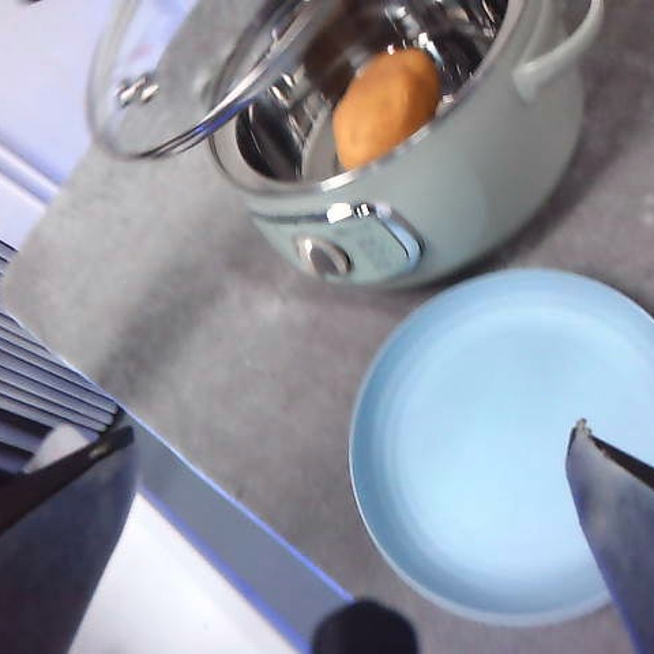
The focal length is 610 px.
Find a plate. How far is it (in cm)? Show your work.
Location: (530, 436)
Edge pixels: (410, 586), (628, 299)
Apparent size = sqrt((628 - 410)^2 + (586 - 299)^2) = 360 px
Actual size ≈ 20.1 cm
Distance from the camera = focal length * actual size / apparent size = 610 * 20.1 / 360 = 34.1 cm
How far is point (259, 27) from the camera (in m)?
0.461
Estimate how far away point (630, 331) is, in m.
0.349
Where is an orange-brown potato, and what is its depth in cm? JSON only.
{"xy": [386, 108], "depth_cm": 40.6}
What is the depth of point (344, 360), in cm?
46.1
